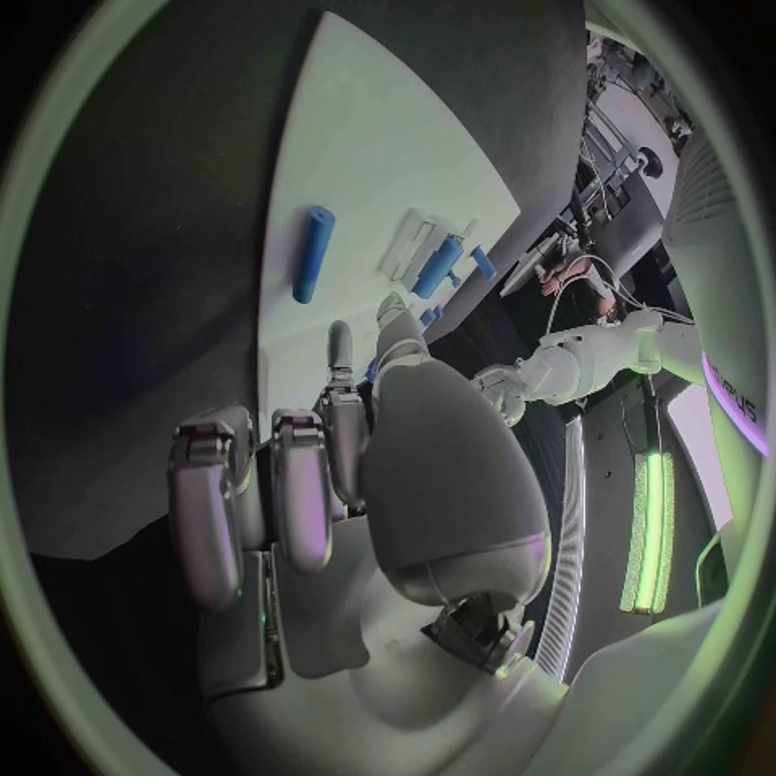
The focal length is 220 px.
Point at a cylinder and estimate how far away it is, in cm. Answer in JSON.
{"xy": [311, 253], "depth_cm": 10.4}
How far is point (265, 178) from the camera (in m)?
0.07
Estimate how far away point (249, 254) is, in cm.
9.6
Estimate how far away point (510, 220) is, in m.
0.28
